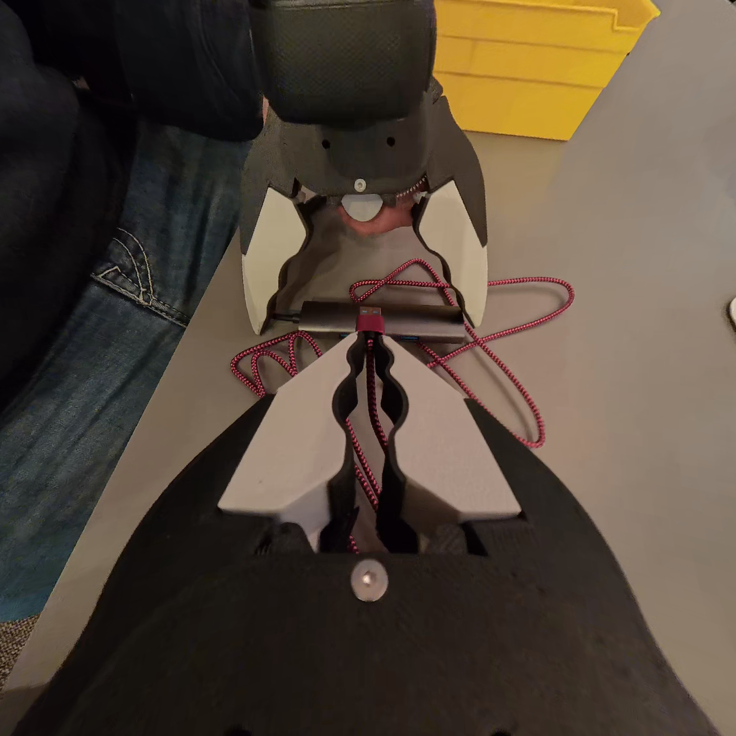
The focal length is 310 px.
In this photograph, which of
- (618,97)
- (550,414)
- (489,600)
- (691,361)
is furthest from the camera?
(618,97)

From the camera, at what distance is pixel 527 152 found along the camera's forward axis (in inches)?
13.44

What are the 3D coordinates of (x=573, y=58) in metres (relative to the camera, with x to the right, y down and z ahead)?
(0.190, -0.286, 0.286)

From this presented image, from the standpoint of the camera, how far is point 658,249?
0.910ft

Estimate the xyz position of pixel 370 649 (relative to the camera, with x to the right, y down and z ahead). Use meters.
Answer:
(0.000, 0.039, 0.042)

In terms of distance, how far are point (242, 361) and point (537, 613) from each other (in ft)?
0.665

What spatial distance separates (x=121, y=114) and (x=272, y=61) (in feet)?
1.105

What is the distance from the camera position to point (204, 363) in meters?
0.209

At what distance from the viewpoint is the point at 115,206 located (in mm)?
244

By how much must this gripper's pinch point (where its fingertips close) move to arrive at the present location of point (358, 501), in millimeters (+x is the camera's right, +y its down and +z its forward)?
(-6, 90, 21)

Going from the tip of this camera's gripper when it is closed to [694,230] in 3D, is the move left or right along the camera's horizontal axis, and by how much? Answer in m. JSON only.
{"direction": "right", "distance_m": 0.307}

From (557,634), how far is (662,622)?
18.4cm

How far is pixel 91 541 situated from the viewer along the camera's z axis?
0.160 meters

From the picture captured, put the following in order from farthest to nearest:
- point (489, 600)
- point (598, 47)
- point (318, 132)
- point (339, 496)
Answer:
point (598, 47) > point (318, 132) > point (339, 496) > point (489, 600)

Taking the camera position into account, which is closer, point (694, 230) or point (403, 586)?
point (403, 586)

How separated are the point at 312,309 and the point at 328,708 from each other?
191 millimetres

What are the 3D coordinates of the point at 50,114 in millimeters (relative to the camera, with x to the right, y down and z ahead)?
(-195, -156, 189)

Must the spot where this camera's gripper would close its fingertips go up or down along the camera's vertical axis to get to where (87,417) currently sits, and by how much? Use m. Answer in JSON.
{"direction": "down", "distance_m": 0.051}

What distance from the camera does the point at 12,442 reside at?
21.0 centimetres

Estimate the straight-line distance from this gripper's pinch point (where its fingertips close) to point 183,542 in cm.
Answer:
11.2

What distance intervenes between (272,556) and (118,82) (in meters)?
0.383

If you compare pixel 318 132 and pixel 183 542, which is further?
pixel 318 132

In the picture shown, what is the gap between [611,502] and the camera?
0.178m

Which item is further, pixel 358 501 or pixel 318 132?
pixel 358 501

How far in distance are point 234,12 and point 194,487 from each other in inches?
11.67

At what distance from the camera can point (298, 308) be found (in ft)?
0.765

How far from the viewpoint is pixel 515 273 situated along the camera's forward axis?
25.8cm
